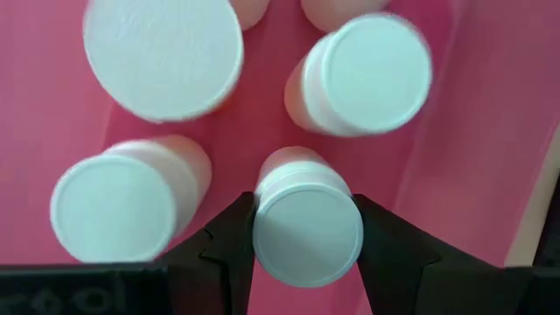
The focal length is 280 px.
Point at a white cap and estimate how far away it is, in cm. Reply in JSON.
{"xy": [164, 44], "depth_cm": 8.4}
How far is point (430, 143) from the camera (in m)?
0.17
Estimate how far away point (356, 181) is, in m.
0.17
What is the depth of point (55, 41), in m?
0.14
